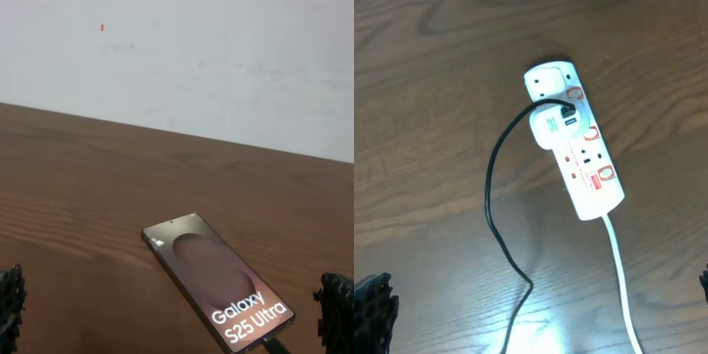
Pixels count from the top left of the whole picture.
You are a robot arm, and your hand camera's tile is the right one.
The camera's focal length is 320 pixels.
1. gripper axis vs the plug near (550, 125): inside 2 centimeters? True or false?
False
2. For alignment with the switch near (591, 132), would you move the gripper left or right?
right
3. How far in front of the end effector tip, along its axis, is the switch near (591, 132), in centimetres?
32.5
